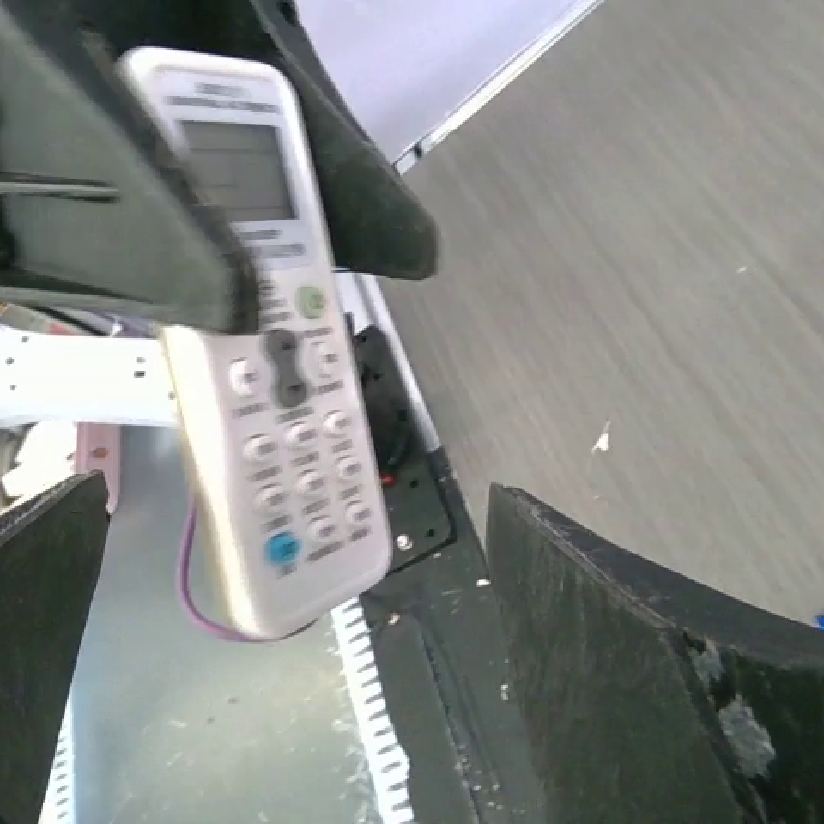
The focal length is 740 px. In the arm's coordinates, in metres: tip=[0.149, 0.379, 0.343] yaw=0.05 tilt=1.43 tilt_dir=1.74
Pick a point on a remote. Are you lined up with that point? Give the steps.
Remote: pixel (265, 387)
Going straight down, the gripper lands at: (728, 690)
Error right in the image ~ -0.004 m
Error up in the image ~ 0.025 m
Image right, in the arm's axes = (cos(yaw), sin(yaw)) = (cos(0.05), sin(0.05)) = (0.999, 0.050)
Image up, in the arm's axes = (-sin(yaw), cos(yaw)) = (-0.050, 0.999)
Move = error right * image right + error up * image up = -0.004 * (0.999, 0.050) + 0.025 * (-0.050, 0.999) = (-0.005, 0.025) m
Target = tip + move = (0.149, 0.379) + (-0.005, 0.025) = (0.144, 0.404) m
Length of the move = sqrt((-0.005)**2 + 0.025**2) = 0.025 m
Lined up (within 0.02 m)? 0.025 >= 0.02, so no
